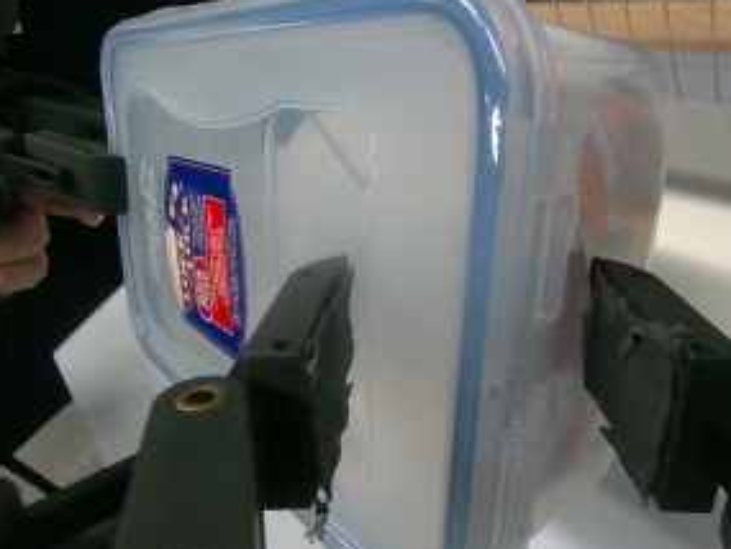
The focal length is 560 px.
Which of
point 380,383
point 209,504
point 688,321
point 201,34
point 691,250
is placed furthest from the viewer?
point 691,250

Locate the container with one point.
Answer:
(383,265)

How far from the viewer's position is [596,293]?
0.094 metres

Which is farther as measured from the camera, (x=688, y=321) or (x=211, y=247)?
(x=211, y=247)

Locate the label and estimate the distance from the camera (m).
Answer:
(206, 252), 0.184 m

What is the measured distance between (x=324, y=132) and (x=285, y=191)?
0.030 metres

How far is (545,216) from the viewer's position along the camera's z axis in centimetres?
8.1

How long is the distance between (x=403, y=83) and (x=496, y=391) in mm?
49

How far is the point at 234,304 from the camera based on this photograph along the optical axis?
174 mm

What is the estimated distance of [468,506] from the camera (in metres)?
0.088

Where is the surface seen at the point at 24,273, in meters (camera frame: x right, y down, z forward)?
(-0.175, -0.001, 0.302)

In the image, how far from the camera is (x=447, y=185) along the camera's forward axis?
0.081m

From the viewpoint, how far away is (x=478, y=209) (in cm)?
7.8

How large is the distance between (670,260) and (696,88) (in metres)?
0.144

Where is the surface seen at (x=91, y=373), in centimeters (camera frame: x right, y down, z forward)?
(-24.0, 8.7, 51.0)

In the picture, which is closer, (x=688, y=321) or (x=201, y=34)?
(x=688, y=321)

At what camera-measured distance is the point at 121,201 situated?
22.4cm

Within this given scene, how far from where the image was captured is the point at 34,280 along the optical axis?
0.310 metres

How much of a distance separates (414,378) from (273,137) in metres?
0.067
